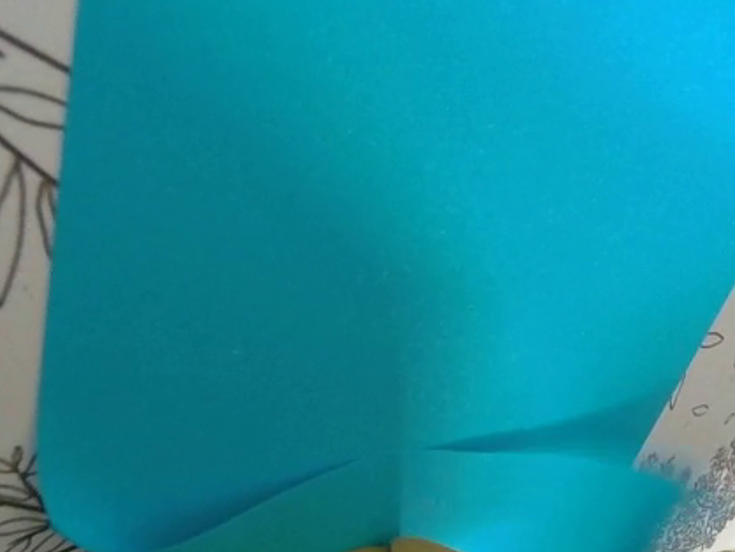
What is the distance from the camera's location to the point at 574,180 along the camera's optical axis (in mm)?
84

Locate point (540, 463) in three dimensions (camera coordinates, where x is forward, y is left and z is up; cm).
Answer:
(10.5, -2.7, -2.9)

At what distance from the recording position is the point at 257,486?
0.238ft

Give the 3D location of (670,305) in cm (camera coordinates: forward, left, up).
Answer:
(11.1, -4.9, -0.5)

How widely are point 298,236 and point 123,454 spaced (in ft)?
0.082

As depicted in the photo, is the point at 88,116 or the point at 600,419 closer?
the point at 88,116

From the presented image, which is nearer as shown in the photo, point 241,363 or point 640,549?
point 241,363

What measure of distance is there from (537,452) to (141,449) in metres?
0.063

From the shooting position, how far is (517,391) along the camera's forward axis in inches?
3.70

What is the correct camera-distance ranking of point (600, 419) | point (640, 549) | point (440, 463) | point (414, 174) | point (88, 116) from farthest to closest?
point (640, 549), point (600, 419), point (440, 463), point (414, 174), point (88, 116)

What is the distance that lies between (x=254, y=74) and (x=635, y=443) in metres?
0.100

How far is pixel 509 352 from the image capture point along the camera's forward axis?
0.089 meters

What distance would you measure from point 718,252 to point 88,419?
0.330ft

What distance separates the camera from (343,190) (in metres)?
0.065

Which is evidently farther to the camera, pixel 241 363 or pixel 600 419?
pixel 600 419

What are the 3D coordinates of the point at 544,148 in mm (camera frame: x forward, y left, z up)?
(79, -20, 14)

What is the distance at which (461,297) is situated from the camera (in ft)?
0.263

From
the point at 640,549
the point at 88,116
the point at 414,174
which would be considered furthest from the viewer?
the point at 640,549

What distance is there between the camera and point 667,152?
9.4cm

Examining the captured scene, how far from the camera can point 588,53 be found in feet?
0.253

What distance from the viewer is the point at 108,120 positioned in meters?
0.050

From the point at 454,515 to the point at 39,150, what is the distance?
0.074 meters

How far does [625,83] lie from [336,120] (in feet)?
0.132
